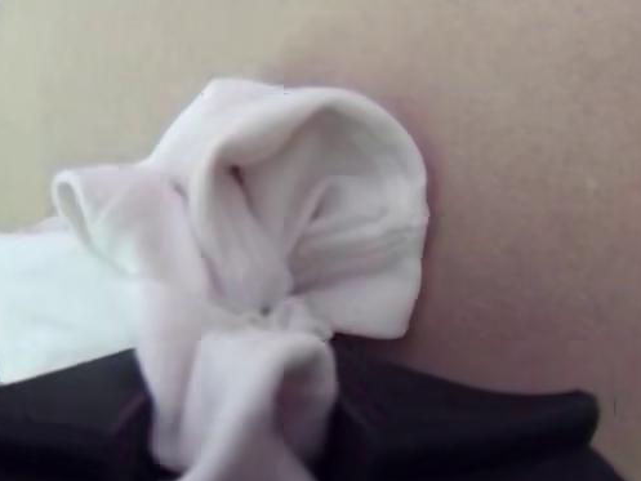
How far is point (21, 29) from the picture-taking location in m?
0.263

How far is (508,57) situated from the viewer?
3.24 inches

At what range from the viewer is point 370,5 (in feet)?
0.324

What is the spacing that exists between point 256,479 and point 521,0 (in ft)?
0.329

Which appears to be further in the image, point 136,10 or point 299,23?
point 136,10

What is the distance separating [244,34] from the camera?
0.411ft

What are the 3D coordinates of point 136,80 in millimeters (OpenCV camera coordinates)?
(-76, -68, 166)

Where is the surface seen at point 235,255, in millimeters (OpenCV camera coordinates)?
(-16, 3, 84)

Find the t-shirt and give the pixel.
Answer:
(50, 297)

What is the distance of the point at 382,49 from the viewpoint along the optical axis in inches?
3.94

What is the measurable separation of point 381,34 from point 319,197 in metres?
0.045

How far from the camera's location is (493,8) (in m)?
0.081

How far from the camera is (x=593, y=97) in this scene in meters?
0.073

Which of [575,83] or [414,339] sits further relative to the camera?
[414,339]

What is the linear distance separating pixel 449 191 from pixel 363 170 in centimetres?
2.2

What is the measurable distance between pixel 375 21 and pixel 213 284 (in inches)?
2.88

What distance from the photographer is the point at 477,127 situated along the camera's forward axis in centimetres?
9.0

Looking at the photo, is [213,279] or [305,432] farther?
[213,279]
